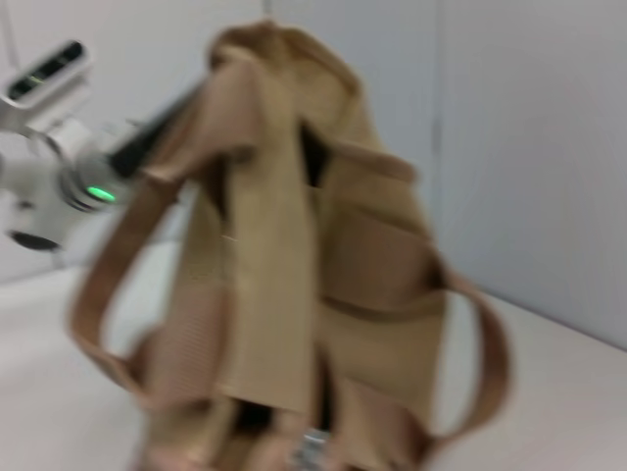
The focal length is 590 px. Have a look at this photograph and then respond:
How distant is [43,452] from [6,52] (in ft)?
1.774

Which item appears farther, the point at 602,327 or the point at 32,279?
the point at 32,279

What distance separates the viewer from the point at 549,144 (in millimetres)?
654

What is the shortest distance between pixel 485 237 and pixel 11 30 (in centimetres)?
67.9

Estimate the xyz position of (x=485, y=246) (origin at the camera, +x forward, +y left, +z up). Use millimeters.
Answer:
(769, -214, -13)

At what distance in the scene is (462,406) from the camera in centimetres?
53.8

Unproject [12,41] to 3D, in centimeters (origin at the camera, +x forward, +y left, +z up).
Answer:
(79.4, 40.8, 25.9)

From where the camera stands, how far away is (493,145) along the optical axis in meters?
0.718

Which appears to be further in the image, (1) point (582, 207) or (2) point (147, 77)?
(2) point (147, 77)

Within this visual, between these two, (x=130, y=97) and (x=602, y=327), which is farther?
(x=130, y=97)

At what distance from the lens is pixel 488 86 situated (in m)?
0.704

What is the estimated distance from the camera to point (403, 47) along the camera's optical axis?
80.6 centimetres

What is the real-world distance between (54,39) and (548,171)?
67.0cm

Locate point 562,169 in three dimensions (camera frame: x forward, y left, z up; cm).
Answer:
(64.7, -26.2, 7.3)

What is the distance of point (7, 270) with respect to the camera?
859 millimetres

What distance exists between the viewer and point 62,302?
787mm

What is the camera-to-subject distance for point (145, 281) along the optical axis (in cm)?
84.0

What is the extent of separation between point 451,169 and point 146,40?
489mm

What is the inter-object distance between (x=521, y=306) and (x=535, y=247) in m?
0.080

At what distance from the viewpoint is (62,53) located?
0.400 meters

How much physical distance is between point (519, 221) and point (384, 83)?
0.286m
